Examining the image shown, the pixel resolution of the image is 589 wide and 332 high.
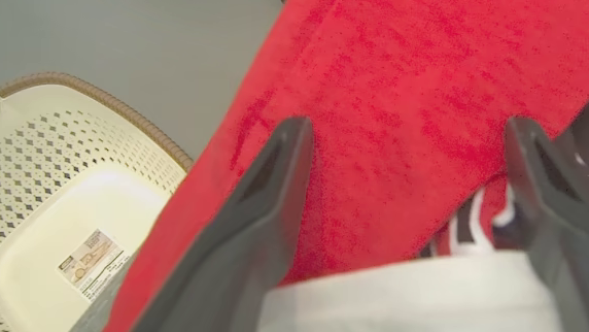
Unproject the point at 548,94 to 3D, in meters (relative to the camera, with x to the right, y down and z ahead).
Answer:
(0.052, -0.014, 0.096)

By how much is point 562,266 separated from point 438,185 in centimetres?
3.2

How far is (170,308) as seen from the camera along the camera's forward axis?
7.2 centimetres

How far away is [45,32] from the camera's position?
36.77 inches

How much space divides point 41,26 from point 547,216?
39.99 inches

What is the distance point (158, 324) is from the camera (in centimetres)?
7.2

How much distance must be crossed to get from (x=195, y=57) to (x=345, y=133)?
2.409ft

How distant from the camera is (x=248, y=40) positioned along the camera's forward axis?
795 mm

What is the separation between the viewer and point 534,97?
0.315 feet

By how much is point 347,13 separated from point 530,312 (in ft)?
0.237

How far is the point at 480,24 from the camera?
0.103m

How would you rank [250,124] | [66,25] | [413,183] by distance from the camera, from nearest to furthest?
[413,183]
[250,124]
[66,25]

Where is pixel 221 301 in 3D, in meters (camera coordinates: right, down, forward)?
(-0.009, 0.018, 0.073)

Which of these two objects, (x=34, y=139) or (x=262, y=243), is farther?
(x=34, y=139)

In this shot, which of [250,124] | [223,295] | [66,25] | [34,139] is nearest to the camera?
[223,295]

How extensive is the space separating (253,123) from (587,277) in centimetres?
7.9

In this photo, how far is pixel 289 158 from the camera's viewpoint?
0.092m

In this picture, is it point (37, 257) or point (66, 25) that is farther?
point (66, 25)

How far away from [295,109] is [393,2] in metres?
0.033

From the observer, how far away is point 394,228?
0.324 feet

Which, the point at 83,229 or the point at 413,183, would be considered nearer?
the point at 413,183

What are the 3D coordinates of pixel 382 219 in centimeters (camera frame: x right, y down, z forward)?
(1.7, 1.1, 10.0)

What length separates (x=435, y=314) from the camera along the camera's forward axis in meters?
0.083
